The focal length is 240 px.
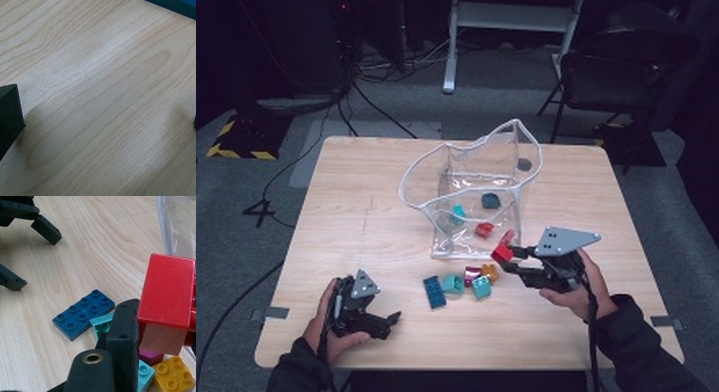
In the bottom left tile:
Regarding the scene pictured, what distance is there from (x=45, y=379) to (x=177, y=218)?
0.640 feet

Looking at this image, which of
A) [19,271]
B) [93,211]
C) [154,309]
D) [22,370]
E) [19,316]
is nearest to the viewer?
[154,309]

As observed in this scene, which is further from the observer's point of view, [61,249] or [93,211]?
[93,211]

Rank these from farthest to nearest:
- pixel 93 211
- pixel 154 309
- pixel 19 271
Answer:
1. pixel 93 211
2. pixel 19 271
3. pixel 154 309

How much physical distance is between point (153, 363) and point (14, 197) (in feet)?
0.881

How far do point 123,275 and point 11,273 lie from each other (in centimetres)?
13.1

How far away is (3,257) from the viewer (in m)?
0.359

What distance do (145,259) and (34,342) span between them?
0.178 meters

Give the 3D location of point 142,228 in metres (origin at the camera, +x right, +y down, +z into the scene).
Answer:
(0.074, -0.107, 0.384)

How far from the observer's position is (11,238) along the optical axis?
38.9 cm

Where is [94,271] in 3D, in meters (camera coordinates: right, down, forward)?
(-0.003, -0.029, 0.325)

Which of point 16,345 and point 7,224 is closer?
point 16,345

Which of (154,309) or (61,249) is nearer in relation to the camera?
(154,309)

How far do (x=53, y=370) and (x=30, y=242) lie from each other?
21.0 cm

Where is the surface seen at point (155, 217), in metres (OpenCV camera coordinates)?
(0.100, -0.133, 0.403)

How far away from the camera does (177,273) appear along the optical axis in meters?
0.098

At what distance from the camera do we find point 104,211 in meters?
0.424

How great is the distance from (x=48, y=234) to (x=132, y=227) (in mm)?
129

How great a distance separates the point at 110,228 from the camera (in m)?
0.390

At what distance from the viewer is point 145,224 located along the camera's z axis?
390mm

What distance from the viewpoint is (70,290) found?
12.08 inches

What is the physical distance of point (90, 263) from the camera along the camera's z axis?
0.338 m

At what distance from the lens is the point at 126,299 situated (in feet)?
0.949
